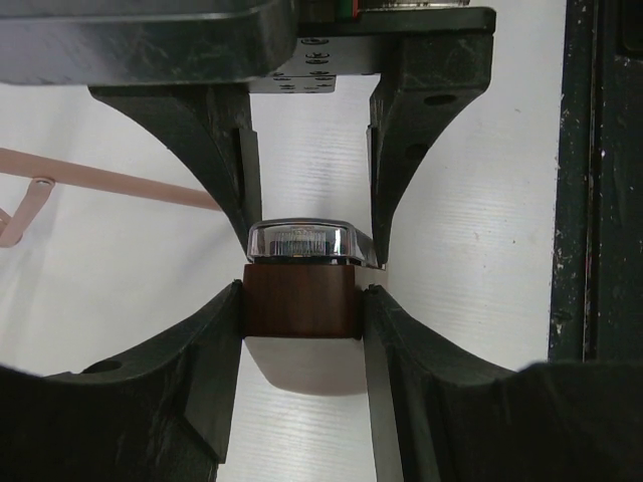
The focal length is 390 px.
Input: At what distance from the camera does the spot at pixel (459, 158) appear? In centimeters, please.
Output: The spot at pixel (459, 158) sits about 34.1 cm away.
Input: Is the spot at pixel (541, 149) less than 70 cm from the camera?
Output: Yes
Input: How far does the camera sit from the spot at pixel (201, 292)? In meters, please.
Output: Roughly 0.333 m.
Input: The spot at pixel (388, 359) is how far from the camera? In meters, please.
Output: I'd estimate 0.090 m.
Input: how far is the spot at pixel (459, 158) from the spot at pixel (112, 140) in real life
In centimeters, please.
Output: Roughly 32.1 cm in a straight line.
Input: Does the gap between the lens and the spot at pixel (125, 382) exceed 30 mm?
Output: Yes
